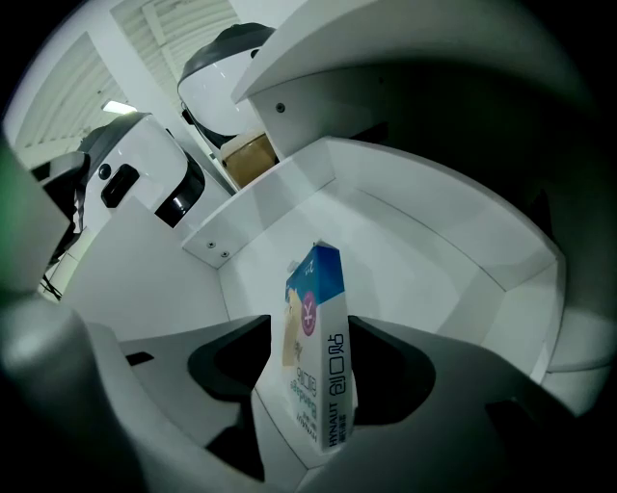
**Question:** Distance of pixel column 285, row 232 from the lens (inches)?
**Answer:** 9.2

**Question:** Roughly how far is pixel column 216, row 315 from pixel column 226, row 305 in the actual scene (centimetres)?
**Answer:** 3.1

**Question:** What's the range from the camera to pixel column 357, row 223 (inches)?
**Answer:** 7.7

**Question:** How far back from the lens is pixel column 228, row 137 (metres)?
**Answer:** 0.414

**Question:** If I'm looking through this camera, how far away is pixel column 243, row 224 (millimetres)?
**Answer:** 225

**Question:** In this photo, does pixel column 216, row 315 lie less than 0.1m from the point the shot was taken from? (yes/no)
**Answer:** no

